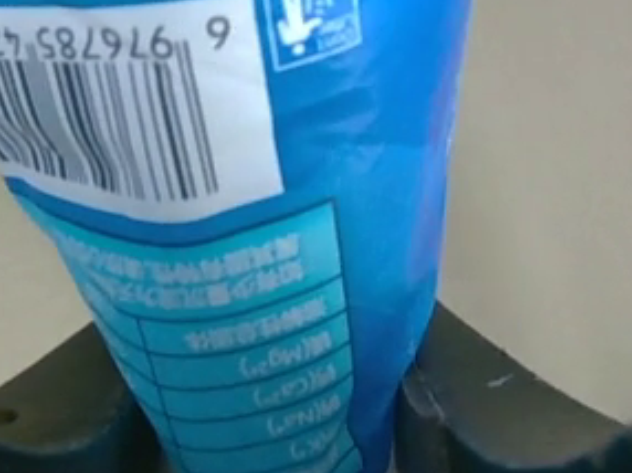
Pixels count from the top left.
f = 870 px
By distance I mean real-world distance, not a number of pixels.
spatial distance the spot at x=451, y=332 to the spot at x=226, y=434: 0.031 m
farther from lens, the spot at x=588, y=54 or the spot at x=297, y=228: the spot at x=588, y=54
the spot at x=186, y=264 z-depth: 0.063 m
